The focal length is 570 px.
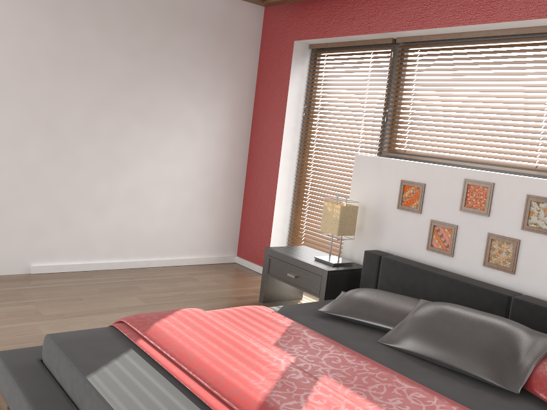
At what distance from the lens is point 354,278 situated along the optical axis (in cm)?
393

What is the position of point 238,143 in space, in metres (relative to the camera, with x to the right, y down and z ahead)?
(-0.33, -0.58, 5.35)

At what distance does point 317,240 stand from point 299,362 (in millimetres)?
2557

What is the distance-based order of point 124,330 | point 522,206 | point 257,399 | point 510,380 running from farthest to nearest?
point 522,206 → point 124,330 → point 510,380 → point 257,399

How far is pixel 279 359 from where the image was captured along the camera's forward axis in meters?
2.34

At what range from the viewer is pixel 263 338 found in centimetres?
262

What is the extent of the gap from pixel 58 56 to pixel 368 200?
8.30ft

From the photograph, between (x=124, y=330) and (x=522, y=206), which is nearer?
(x=124, y=330)

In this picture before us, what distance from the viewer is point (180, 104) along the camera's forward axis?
492 cm

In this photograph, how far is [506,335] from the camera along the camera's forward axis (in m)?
2.51

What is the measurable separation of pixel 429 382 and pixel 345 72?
2.91 metres

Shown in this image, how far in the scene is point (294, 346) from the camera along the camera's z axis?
8.41 feet

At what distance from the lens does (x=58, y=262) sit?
4511 mm

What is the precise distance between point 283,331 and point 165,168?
8.45ft

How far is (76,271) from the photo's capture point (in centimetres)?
459

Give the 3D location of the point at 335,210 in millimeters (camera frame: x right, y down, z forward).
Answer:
(429, 37, 3917)

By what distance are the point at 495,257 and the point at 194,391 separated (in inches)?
80.2

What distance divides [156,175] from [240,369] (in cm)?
298

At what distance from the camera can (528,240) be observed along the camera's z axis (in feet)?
10.3

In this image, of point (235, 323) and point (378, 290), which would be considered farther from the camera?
point (378, 290)

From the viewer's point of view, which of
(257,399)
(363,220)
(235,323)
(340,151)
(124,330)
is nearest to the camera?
(257,399)

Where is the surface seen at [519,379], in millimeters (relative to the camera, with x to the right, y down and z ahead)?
(1028, 729, 2370)

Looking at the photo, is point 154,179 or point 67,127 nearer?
point 67,127
